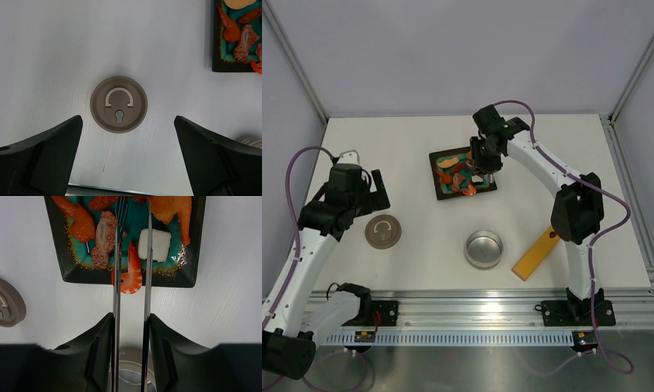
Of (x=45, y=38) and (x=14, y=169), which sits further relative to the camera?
(x=45, y=38)

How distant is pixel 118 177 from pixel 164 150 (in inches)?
4.67

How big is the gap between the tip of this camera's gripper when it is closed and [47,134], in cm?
7.3

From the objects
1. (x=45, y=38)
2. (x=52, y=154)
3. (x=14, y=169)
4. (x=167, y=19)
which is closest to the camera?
(x=14, y=169)

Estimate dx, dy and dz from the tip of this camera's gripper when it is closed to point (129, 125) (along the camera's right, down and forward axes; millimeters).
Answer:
(-2, 33, 177)

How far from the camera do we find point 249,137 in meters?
0.365

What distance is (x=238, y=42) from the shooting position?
336mm

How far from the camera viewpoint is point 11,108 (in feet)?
1.018

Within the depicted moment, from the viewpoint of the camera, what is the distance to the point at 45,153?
83 millimetres

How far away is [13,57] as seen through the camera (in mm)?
305

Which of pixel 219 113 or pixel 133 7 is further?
pixel 219 113

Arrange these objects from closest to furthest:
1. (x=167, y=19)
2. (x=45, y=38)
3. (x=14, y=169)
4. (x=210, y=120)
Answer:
(x=14, y=169) → (x=45, y=38) → (x=167, y=19) → (x=210, y=120)

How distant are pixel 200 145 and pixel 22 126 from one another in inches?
13.40

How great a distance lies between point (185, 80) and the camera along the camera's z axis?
34.7 centimetres

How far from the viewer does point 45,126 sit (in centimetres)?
32.0

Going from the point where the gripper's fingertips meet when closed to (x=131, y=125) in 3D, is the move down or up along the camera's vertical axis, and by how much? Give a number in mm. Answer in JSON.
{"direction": "down", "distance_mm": 33}

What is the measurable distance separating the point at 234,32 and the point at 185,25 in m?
0.100

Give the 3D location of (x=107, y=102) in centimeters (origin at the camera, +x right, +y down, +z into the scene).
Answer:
(-4.8, 0.7, 31.6)

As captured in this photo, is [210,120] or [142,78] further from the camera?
[210,120]

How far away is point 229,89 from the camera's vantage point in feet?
1.179

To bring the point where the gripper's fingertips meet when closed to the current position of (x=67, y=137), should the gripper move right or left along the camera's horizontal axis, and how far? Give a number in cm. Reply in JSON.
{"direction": "left", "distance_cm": 4.3}

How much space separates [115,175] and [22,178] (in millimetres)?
306

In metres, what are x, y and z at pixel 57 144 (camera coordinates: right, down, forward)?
(-0.045, 0.027, 0.097)

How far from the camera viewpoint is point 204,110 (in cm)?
35.6

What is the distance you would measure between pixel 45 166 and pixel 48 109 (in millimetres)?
265

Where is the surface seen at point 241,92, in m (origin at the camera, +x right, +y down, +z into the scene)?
(0.253, -0.016, 0.363)

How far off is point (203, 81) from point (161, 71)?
98 millimetres
